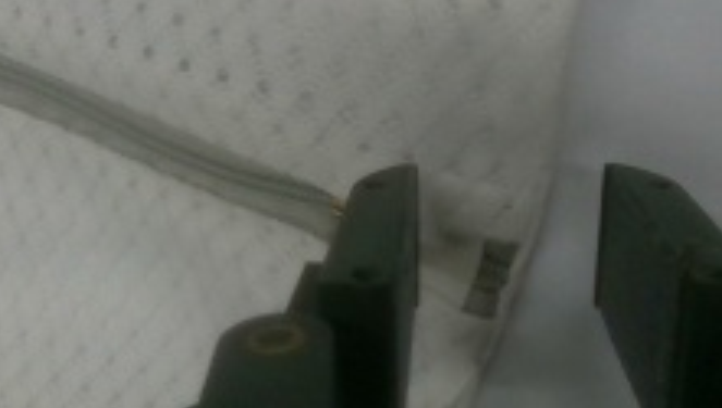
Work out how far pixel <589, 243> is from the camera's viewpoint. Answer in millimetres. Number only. 125
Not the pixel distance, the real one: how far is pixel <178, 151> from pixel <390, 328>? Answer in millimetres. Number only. 84
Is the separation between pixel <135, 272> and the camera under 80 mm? no
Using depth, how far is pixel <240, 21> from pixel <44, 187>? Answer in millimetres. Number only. 59
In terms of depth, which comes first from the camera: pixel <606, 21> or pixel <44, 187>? pixel <606, 21>
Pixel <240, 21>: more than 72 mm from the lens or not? yes
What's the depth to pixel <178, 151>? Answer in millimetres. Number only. 145
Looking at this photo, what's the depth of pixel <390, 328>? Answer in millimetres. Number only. 74
